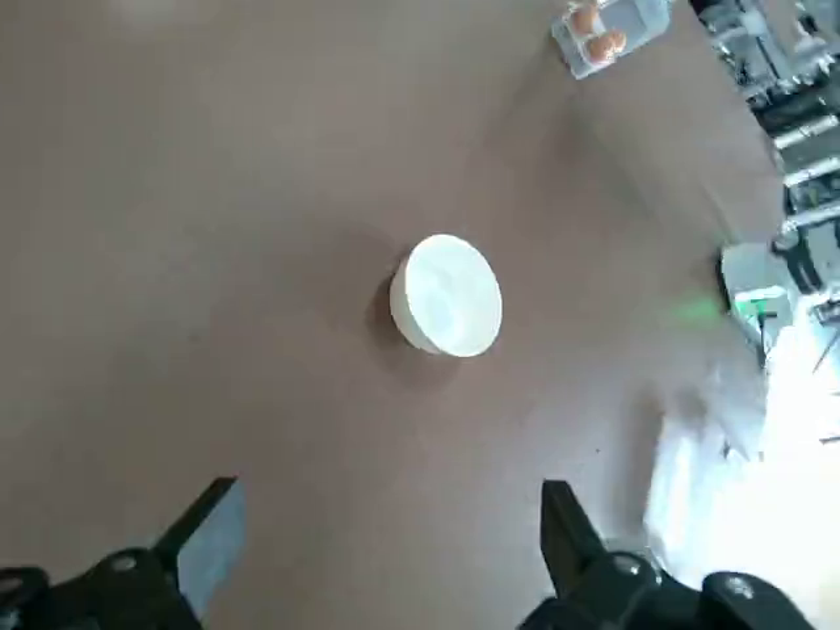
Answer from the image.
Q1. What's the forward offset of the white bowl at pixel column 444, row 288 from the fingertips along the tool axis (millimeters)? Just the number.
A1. 386

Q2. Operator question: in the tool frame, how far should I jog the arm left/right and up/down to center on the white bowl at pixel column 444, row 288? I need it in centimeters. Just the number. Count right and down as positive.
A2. (+2.5, -3.8)

